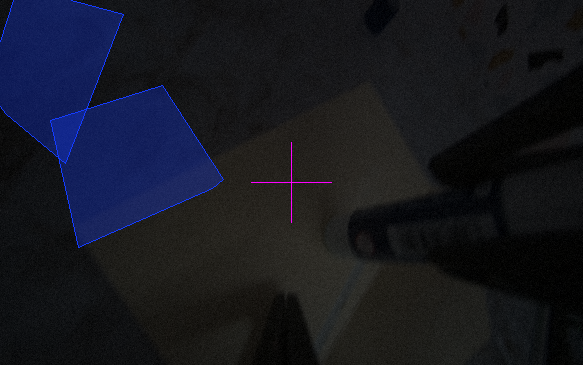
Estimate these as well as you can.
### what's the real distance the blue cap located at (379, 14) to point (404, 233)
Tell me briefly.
About 23.5 cm apart.

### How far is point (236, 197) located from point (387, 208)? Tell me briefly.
Looks like 7.0 cm.

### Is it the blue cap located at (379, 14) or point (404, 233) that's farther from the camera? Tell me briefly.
the blue cap located at (379, 14)

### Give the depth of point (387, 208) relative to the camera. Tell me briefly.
Somewhere near 8.7 cm.

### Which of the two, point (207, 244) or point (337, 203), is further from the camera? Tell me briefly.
Point (337, 203), it's more distant.

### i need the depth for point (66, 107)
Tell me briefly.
8.0 cm.

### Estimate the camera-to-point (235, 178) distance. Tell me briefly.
Roughly 10.5 cm from the viewpoint.

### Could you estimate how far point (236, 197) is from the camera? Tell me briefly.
10.3 cm from the camera.

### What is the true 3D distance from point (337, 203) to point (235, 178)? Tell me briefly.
~6.6 cm

